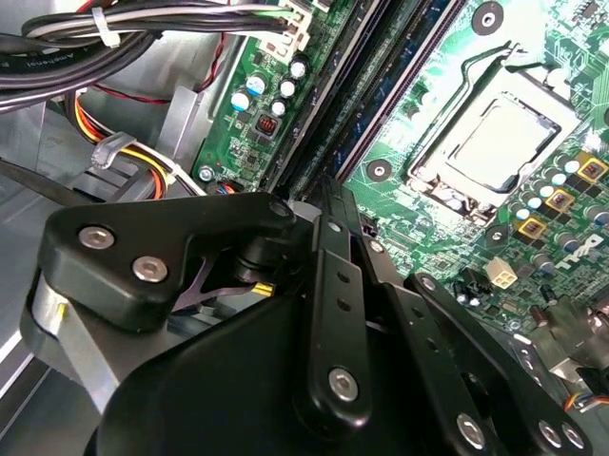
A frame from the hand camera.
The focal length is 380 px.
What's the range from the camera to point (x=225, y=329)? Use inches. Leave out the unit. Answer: 2.8
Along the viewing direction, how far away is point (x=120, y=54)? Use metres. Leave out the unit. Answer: 0.116
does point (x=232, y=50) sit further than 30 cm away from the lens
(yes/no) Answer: no
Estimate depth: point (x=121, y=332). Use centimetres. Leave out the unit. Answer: 6.9
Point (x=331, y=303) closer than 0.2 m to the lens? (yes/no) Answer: yes
